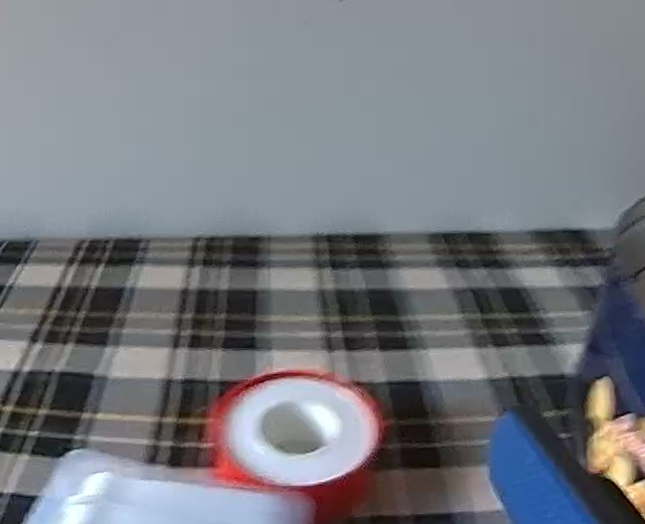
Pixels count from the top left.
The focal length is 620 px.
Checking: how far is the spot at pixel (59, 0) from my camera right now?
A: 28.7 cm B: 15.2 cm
A
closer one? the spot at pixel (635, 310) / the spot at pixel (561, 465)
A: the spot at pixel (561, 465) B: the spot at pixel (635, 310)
A
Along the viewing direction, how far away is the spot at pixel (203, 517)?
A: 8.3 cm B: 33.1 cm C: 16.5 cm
C
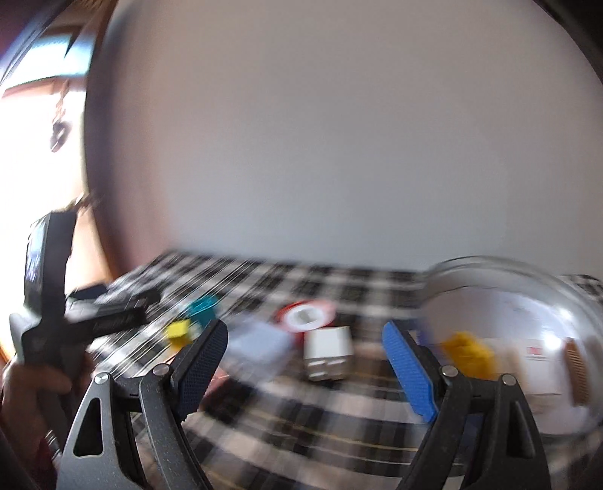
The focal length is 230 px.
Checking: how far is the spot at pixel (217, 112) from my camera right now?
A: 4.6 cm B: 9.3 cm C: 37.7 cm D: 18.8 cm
C
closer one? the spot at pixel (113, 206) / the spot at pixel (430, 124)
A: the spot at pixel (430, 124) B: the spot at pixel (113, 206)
A
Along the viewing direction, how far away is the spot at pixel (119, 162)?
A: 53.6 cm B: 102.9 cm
A
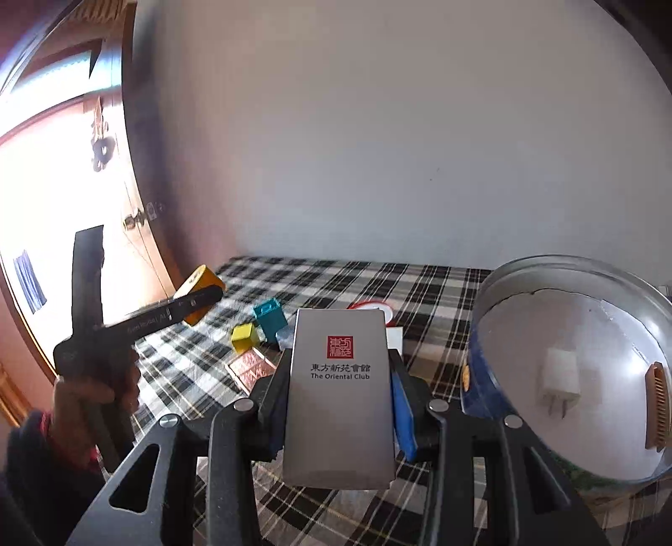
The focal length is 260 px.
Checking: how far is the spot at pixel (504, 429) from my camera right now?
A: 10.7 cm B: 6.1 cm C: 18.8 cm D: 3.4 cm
B
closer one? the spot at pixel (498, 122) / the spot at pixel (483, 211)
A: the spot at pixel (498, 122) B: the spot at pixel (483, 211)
A
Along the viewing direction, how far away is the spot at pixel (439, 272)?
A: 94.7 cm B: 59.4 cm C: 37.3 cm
C
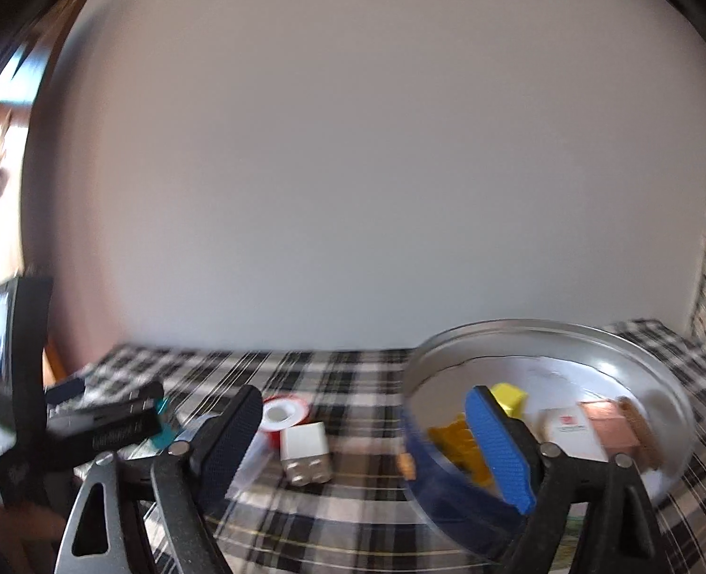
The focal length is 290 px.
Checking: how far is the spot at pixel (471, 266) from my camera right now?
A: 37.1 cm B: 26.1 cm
A
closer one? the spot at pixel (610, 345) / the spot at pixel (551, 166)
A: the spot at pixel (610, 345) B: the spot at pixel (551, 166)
A
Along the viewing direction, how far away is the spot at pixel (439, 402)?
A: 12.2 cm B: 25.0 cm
B
